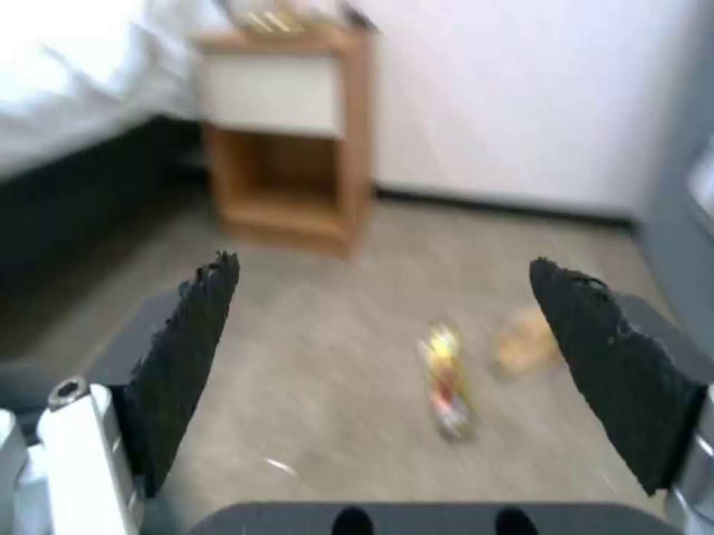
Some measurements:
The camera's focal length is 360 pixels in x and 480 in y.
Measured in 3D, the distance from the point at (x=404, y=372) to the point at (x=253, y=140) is 77 cm.
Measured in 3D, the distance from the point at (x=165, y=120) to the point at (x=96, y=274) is 39 cm.
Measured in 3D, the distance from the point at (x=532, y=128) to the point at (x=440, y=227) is 35 cm.
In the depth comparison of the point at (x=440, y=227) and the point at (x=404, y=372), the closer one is the point at (x=404, y=372).
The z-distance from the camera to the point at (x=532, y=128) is 110 cm.
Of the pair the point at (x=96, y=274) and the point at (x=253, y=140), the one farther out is the point at (x=253, y=140).
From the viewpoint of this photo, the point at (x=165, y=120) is 96 cm away.
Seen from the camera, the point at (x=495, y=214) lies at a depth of 123 cm.
